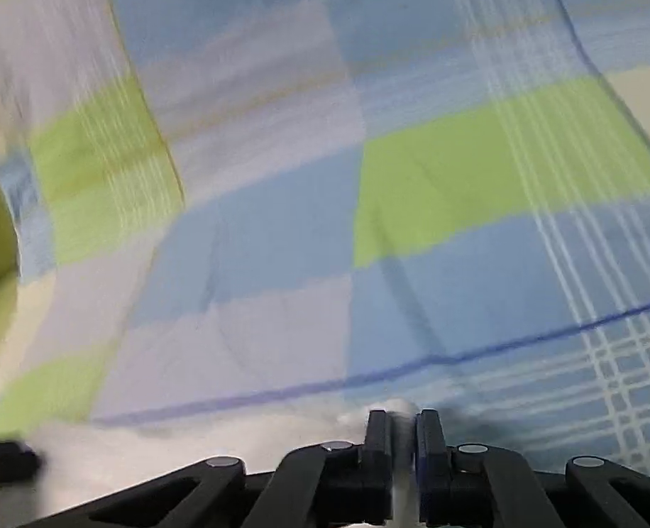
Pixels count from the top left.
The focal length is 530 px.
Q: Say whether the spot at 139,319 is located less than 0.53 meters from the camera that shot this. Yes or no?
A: yes
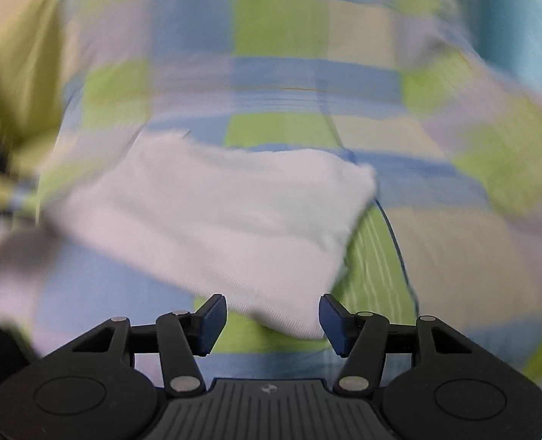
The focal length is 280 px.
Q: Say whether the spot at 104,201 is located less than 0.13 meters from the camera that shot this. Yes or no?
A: no
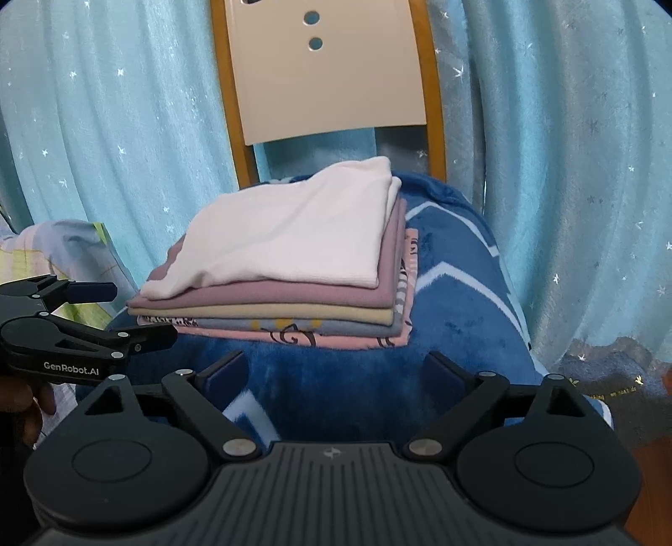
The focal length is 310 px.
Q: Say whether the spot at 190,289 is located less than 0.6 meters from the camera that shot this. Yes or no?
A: yes
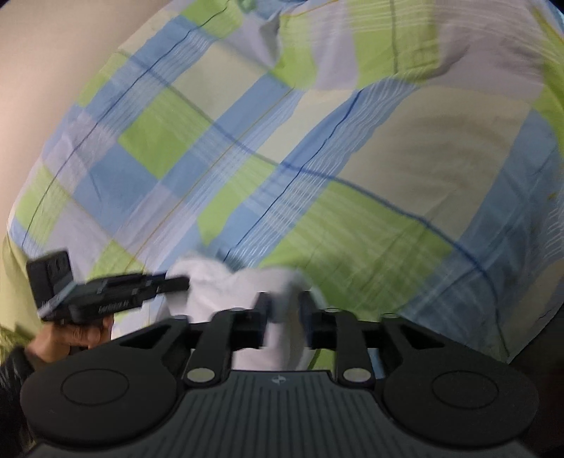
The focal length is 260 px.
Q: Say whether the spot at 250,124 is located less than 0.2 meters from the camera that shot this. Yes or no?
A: no
